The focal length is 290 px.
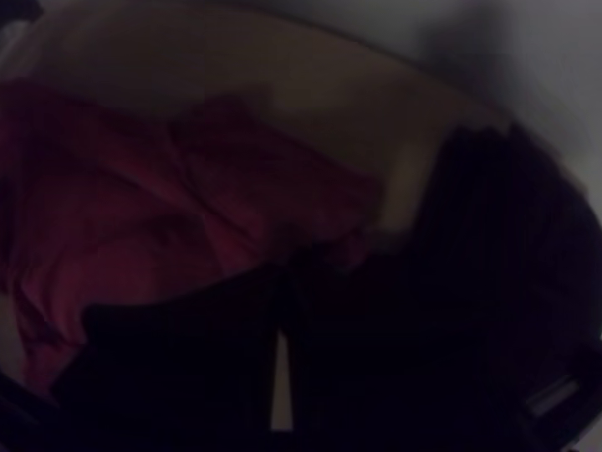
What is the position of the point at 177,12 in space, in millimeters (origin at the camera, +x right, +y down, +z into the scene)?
(-182, -311, 310)

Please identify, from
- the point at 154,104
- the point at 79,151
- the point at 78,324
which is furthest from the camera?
the point at 154,104

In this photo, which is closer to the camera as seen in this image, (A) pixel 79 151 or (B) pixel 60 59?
(A) pixel 79 151

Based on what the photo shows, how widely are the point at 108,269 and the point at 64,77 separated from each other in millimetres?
350

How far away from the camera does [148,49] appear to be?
287 mm

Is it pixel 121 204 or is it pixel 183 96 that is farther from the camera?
pixel 183 96

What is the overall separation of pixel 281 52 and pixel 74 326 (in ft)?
1.16

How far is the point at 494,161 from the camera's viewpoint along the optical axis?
0.21m

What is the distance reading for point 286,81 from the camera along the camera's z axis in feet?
0.89

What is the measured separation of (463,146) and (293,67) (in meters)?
0.20

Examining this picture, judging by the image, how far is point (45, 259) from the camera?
0.18 meters

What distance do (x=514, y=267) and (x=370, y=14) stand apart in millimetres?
371

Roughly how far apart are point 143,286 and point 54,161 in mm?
176

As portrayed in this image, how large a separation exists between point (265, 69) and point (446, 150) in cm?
20.7

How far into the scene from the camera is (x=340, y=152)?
0.818 ft

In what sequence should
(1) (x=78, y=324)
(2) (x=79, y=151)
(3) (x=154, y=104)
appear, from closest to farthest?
(1) (x=78, y=324) → (2) (x=79, y=151) → (3) (x=154, y=104)

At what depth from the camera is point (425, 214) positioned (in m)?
0.23

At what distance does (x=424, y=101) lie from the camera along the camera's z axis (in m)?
0.27

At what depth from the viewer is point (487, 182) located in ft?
0.69

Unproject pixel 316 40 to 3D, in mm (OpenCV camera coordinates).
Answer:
(21, -218, 290)

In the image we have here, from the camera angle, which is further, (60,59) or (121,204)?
(60,59)

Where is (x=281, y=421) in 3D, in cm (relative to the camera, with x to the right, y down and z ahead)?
(-1.2, 14.1, 17.0)

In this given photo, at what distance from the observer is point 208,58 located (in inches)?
11.02
